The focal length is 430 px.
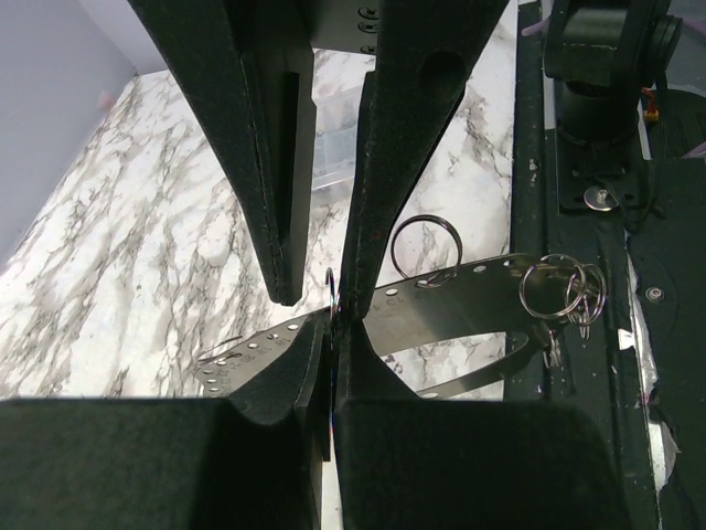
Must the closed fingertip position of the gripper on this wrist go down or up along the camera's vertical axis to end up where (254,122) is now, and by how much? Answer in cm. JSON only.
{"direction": "up", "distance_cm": 4.9}

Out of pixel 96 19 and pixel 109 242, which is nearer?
pixel 109 242

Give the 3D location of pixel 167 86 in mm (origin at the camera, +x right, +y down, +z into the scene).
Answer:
(-339, -329, 767)

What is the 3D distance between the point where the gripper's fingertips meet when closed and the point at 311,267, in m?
0.301

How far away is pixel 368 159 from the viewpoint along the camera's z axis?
3.54 inches

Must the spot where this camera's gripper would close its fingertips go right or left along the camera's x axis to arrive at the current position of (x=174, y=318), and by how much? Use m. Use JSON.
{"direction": "left", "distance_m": 0.192}

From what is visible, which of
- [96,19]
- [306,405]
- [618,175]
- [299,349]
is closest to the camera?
[306,405]

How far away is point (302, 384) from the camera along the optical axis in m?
0.086

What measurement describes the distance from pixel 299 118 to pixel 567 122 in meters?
0.367

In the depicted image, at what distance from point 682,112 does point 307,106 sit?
43.8 cm

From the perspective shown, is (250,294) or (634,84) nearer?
(634,84)

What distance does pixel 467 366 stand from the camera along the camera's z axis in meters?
0.346

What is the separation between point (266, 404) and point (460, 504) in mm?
51

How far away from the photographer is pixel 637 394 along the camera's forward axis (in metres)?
0.299

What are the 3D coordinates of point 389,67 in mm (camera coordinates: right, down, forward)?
(6, -35, 74)

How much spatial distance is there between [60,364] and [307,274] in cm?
31.0

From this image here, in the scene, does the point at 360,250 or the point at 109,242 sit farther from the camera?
the point at 109,242

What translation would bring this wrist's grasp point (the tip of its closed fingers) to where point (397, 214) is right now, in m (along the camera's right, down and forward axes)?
(0.016, -0.032, -0.047)

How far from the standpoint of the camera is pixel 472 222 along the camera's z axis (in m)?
0.415

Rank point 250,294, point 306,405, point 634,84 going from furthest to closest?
point 250,294 → point 634,84 → point 306,405

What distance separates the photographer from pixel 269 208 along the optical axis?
0.106 meters

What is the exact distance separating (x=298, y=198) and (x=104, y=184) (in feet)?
2.174

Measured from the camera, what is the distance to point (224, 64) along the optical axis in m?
0.078

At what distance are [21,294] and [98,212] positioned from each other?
14.9cm

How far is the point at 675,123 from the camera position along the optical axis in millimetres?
402

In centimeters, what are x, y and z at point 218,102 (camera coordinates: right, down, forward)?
(-2.7, -3.3, 8.4)

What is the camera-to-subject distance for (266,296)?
447 mm
